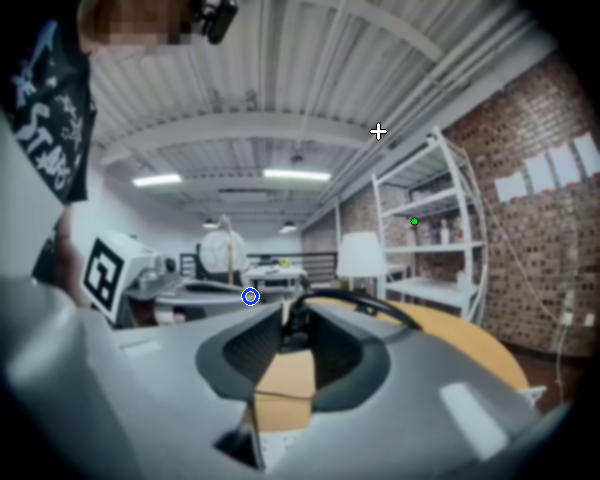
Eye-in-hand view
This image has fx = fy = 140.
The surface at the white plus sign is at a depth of 1.38 meters.
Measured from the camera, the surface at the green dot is 1.50 meters away.
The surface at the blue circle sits 0.13 meters from the camera.
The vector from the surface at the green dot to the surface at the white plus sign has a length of 1.22 meters.
